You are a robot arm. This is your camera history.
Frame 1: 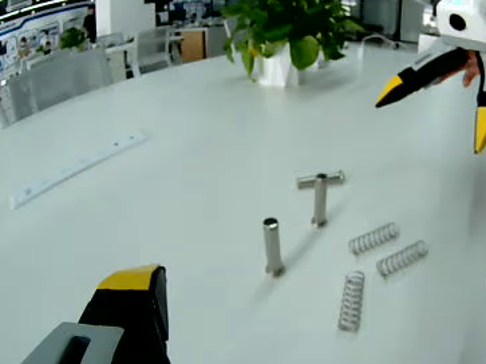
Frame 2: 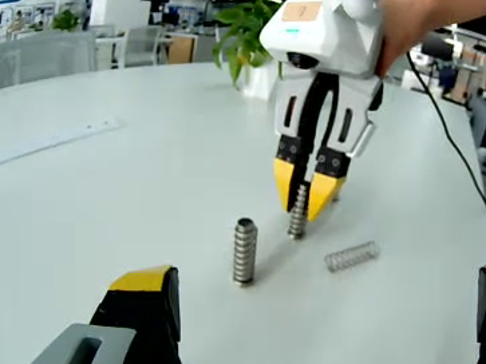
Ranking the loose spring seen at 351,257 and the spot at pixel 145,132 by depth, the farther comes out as the spot at pixel 145,132.
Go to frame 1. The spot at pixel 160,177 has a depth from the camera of 15.3 inches.
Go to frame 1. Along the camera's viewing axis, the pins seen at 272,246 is 8.5 inches out.
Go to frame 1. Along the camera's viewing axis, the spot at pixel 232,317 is 8.2 inches out.
